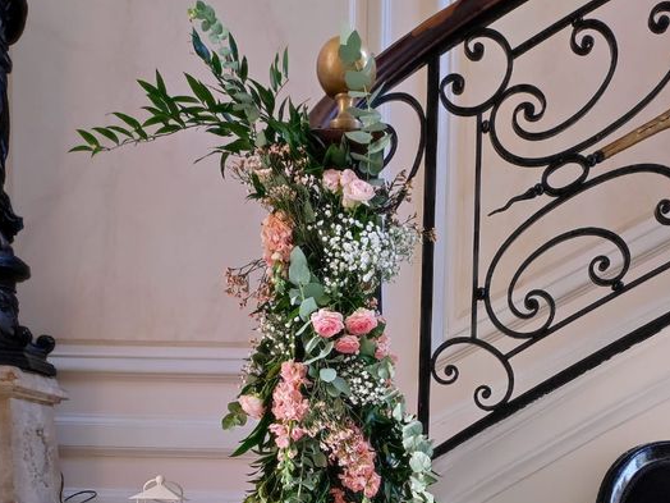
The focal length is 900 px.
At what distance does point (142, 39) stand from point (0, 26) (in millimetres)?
583

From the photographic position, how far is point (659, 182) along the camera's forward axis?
318cm

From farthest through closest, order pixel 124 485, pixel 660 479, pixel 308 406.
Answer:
pixel 124 485, pixel 660 479, pixel 308 406

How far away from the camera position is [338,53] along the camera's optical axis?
1.67 metres

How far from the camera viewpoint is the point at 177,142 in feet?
10.6

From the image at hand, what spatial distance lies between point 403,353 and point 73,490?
48.0 inches

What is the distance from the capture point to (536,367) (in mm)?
2895

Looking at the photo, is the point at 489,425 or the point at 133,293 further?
the point at 133,293

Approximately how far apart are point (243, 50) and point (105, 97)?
0.53 meters

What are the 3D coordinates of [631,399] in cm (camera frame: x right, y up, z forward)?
(65, -33, 197)

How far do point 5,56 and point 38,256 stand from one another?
74 centimetres

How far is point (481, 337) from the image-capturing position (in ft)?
10.4

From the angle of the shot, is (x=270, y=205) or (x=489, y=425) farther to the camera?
(x=489, y=425)

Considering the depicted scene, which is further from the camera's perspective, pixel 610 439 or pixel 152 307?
pixel 152 307

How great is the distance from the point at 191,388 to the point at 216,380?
92mm

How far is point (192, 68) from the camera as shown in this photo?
3.28 meters

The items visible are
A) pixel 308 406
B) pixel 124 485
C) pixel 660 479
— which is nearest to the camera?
pixel 308 406

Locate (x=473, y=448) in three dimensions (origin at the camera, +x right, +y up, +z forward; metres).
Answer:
(0.31, -0.44, 2.00)

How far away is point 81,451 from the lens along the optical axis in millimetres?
3069

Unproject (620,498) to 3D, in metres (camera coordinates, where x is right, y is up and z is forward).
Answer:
(0.60, -0.52, 1.87)

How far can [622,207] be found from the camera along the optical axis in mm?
3191

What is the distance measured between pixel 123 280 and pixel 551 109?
1676mm

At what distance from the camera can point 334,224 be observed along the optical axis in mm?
1584
